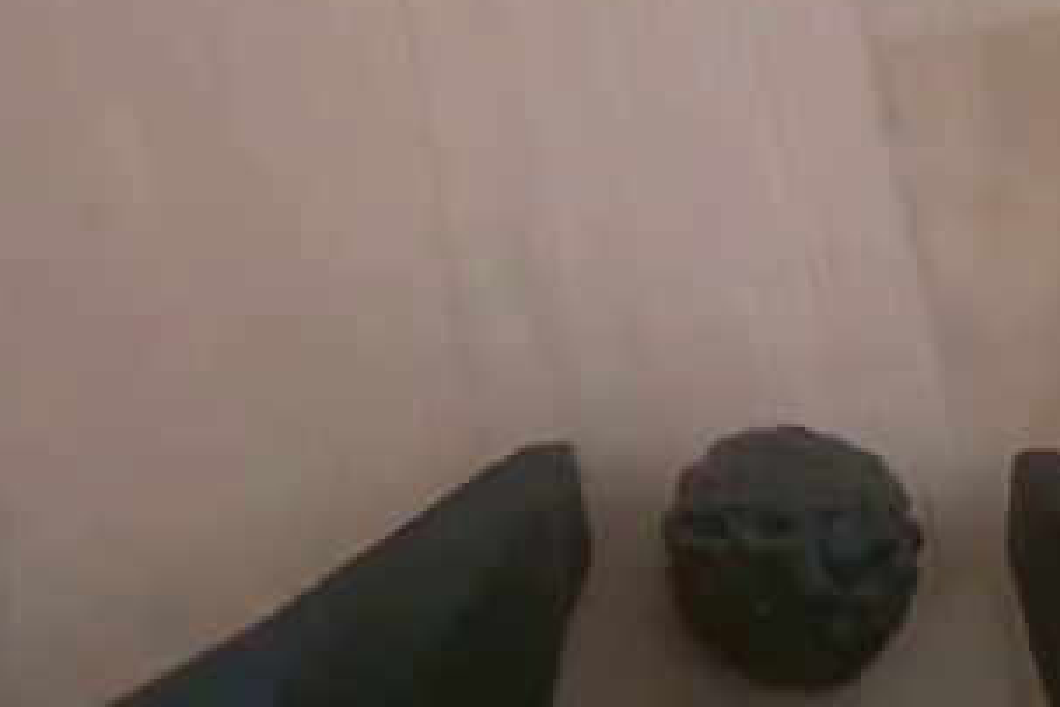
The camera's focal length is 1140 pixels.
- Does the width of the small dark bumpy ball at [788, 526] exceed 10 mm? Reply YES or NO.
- YES
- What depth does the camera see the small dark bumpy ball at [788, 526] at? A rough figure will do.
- Around 10 cm.
